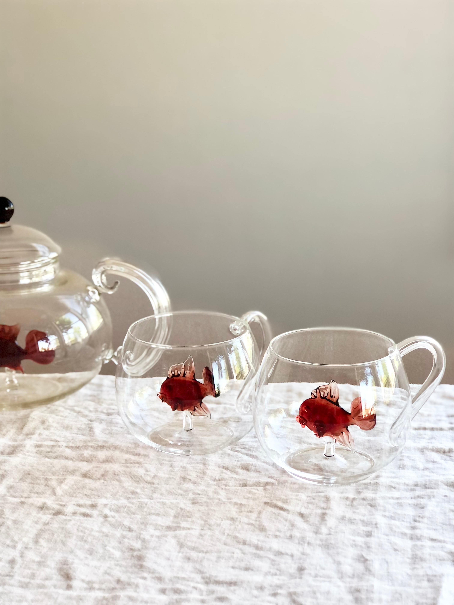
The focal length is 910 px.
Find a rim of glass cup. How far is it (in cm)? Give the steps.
Position in the image: (187, 345)
Edge pixels: (127, 333), (249, 326)
Apparent span = sqrt((249 - 127)^2 + (333 - 326)^2) = 122 px
True span ≈ 7.8 cm
Distance from the camera = focal length * true span / apparent span = 910 * 7.8 / 122 = 58.2 cm
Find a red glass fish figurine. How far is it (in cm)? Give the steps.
Position in the image: (333, 415)
Edge pixels: (301, 405), (373, 427)
Apparent span = sqrt((373 - 301)^2 + (427 - 405)^2) = 75 px
True span ≈ 4.4 cm
Distance from the camera = focal length * true span / apparent span = 910 * 4.4 / 75 = 53.4 cm
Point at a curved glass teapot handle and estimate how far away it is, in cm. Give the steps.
Position in the image: (137, 279)
Edge pixels: (99, 262), (167, 311)
Apparent span = sqrt((167 - 99)^2 + (311 - 262)^2) = 84 px
True span ≈ 6.4 cm
Distance from the camera = focal length * true span / apparent span = 910 * 6.4 / 84 = 69.3 cm
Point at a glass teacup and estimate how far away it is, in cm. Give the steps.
Position in the image: (338, 400)
Edge pixels: (256, 433), (444, 360)
Apparent span = sqrt((444 - 256)^2 + (433 - 360)^2) = 202 px
True span ≈ 11.9 cm
Distance from the camera = focal length * true span / apparent span = 910 * 11.9 / 202 = 53.6 cm
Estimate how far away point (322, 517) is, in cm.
51.4
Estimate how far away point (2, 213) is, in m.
0.682
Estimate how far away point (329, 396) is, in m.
0.533
